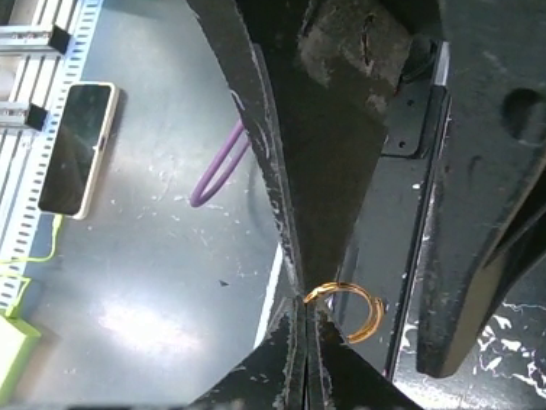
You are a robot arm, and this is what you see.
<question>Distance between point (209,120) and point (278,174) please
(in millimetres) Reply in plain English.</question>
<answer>distance from point (209,120) to point (278,174) is roughly 508 mm</answer>
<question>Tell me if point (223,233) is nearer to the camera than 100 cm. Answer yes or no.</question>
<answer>yes</answer>
